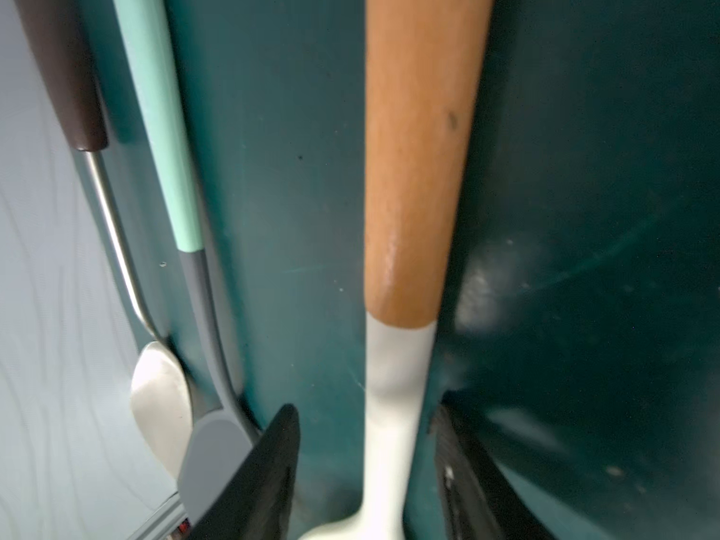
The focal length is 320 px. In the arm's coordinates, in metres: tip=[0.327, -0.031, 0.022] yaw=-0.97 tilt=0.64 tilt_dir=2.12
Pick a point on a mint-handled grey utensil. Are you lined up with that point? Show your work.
Mint-handled grey utensil: at (144, 38)
Where the gripper would land if it went straight down: (368, 423)
Error right in the picture ≈ -0.097 m
Error up in the picture ≈ 0.099 m
Picture right, in the arm's axes = (cos(yaw), sin(yaw)) = (cos(-0.97), sin(-0.97)) = (0.565, -0.825)
Picture up, in the arm's axes = (-sin(yaw), cos(yaw)) = (0.825, 0.565)
Move = error right * picture right + error up * picture up = -0.097 * (0.565, -0.825) + 0.099 * (0.825, 0.565) = (0.027, 0.136) m
Goal = tip + move = (0.327, -0.031) + (0.027, 0.136) = (0.354, 0.105) m
Distance to move = sqrt(0.027^2 + 0.136^2) = 0.139 m
Lined up (within 0.02 m)? 0.139 >= 0.02, so no
